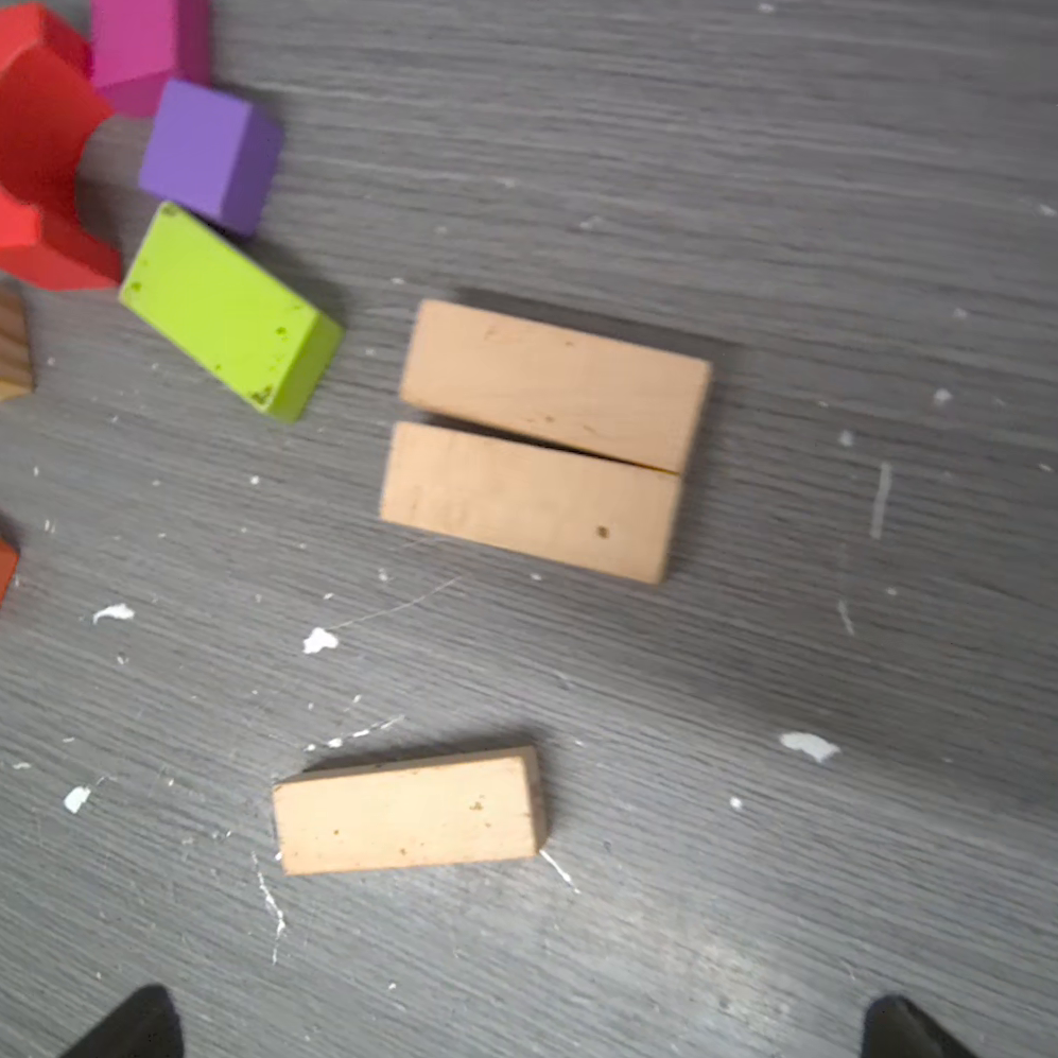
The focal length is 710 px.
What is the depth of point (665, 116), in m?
0.177
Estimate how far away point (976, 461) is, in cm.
16.2
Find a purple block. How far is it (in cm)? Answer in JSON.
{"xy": [214, 145], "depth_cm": 19.5}
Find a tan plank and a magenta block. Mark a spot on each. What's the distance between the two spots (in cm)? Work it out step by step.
Tan plank: pixel (454, 809), depth ≈ 18.5 cm
Magenta block: pixel (129, 35), depth ≈ 20.1 cm
Gap in the image plane ≈ 22.1 cm
Depth gap = 20.1 − 18.5 = 1.6 cm
Straight-line distance = √(gap in the image plane² + depth gap²) = √(22.1² + 1.6²) = 22.2 cm
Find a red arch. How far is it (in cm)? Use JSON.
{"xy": [37, 109], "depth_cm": 20.8}
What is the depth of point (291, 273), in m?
0.207
